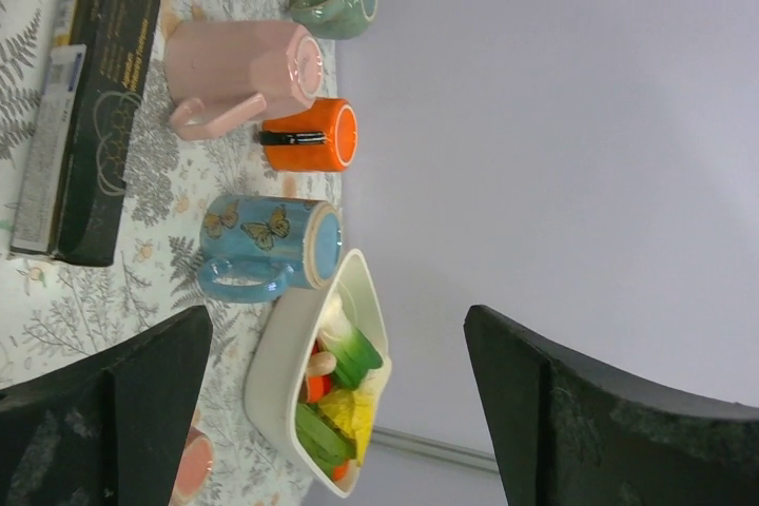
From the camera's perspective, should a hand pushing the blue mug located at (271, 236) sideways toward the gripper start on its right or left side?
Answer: Left.
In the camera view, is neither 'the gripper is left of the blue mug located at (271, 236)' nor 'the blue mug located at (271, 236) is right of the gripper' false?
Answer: No.
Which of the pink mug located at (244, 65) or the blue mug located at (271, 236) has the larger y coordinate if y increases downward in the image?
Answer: The blue mug.
